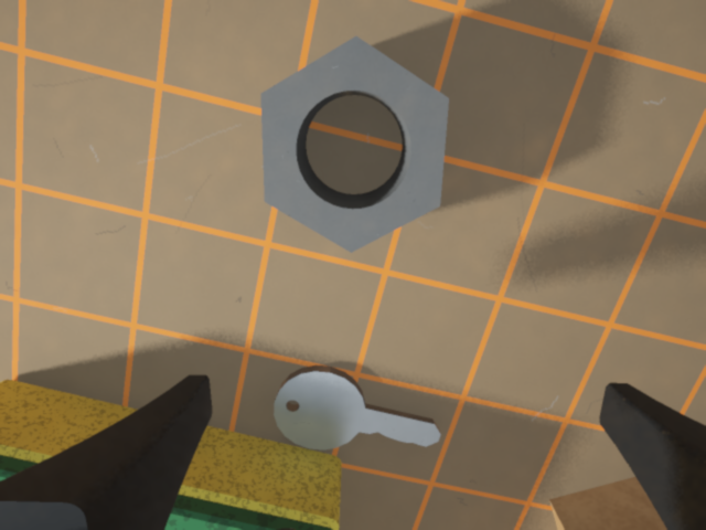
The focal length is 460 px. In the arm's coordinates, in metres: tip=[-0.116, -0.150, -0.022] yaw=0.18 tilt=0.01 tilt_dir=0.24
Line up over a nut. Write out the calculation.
Nut: at (297, 172)
Where the gripper would land: (392, 324)
Gap right in the image ≈ -0.024 m
Gap up in the image ≈ 0.045 m
Image right, in the arm's axes = (cos(yaw), sin(yaw)) = (cos(0.18), sin(0.18)) = (0.984, 0.179)
Image up, in the arm's axes = (-sin(yaw), cos(yaw)) = (-0.179, 0.984)
Move = gap right × image right + gap up × image up = -0.024 × (0.984, 0.179) + 0.045 × (-0.179, 0.984) = (-0.032, 0.040) m
Goal = tip + move = (-0.116, -0.150) + (-0.032, 0.040) = (-0.148, -0.110) m
Length of the move = √((-0.032)² + 0.040²) = 0.051 m
Lined up before moving (within 0.02 m)? 0.051 ≥ 0.02, so no
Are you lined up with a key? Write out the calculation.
Key: at (340, 412)
Where the gripper would land: (392, 324)
Gap right in the image ≈ -0.015 m
Gap up in the image ≈ -0.027 m
Image right, in the arm's axes = (cos(yaw), sin(yaw)) = (cos(0.18), sin(0.18)) = (0.984, 0.179)
Image up, in the arm's axes = (-sin(yaw), cos(yaw)) = (-0.179, 0.984)
Move = gap right × image right + gap up × image up = -0.015 × (0.984, 0.179) + (-0.027) × (-0.179, 0.984) = (-0.010, -0.029) m
Goal = tip + move = (-0.116, -0.150) + (-0.010, -0.029) = (-0.126, -0.179) m
Length of the move = √((-0.010)² + (-0.029)²) = 0.031 m
Lined up (within 0.02 m)? 0.031 ≥ 0.02, so no
